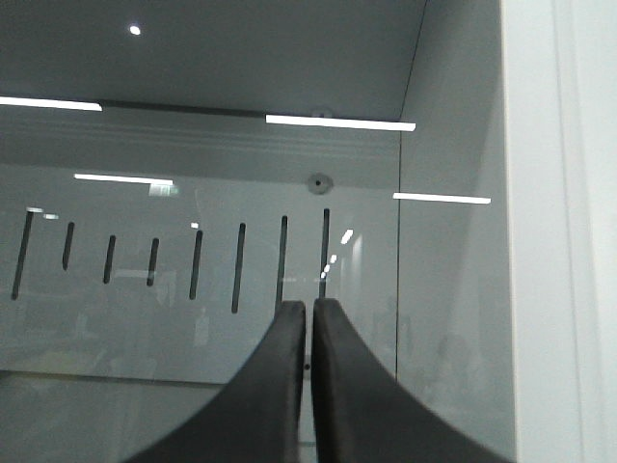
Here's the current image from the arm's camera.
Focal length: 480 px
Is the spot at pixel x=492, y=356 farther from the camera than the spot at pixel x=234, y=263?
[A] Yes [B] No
[B]
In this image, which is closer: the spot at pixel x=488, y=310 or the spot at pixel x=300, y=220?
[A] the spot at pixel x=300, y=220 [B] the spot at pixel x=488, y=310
[B]
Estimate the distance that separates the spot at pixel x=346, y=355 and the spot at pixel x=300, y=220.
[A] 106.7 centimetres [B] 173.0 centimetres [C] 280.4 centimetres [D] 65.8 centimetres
[A]
